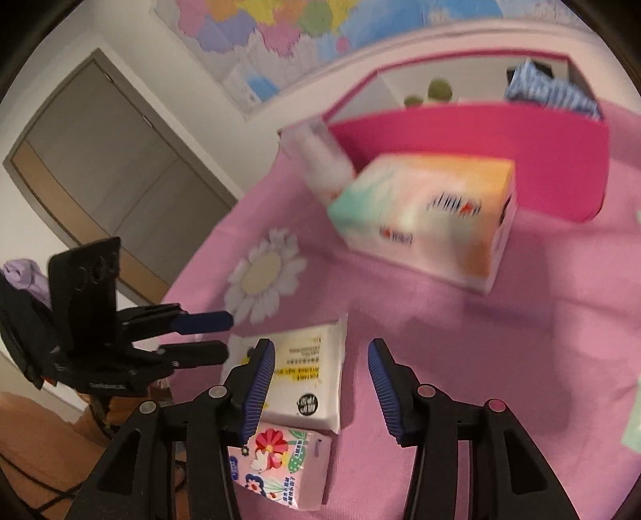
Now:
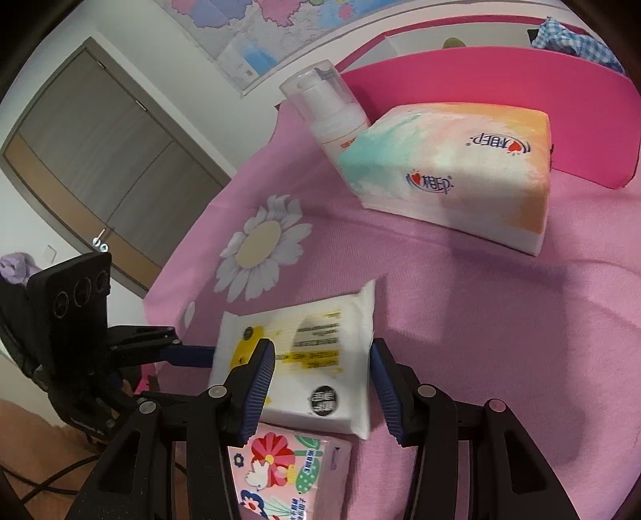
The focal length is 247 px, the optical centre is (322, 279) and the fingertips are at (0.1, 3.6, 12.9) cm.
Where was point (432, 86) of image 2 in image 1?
[411, 139]
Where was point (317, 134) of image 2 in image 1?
[310, 184]
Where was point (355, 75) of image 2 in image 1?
[342, 128]
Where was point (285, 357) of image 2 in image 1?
[280, 372]
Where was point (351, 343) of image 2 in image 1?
[329, 361]
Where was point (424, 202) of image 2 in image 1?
[395, 250]
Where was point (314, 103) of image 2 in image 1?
[307, 155]
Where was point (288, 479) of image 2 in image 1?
[282, 462]
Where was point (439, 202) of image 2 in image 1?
[405, 251]
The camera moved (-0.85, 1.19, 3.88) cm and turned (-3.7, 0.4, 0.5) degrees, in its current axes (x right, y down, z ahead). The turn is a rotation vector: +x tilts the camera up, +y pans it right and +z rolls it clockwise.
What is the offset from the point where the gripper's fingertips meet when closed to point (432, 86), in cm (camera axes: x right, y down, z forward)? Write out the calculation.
Match in image 1: (411, 139)
Lens distortion: too large to triangulate
Depth by eye ≈ 12.1 cm
Right of the camera ≈ 7.8 cm
Down from the camera ≈ -13.7 cm
Offset = (right, down, depth) - fingertips = (7.8, -13.7, 12.1) - (0.1, 3.6, 12.9) = (7.7, -17.3, -0.8) cm
Between the fingers? no
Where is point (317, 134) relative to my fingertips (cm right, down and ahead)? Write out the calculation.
Match in image 1: (310, 184)
Lens distortion: too large to triangulate
Depth by eye ≈ 15.9 cm
Right of the camera ≈ -0.4 cm
Down from the camera ≈ -10.7 cm
Offset = (right, down, depth) - fingertips = (-0.4, -10.7, 15.9) - (0.1, 3.6, 12.9) = (-0.5, -14.3, 3.0) cm
Between the fingers? no
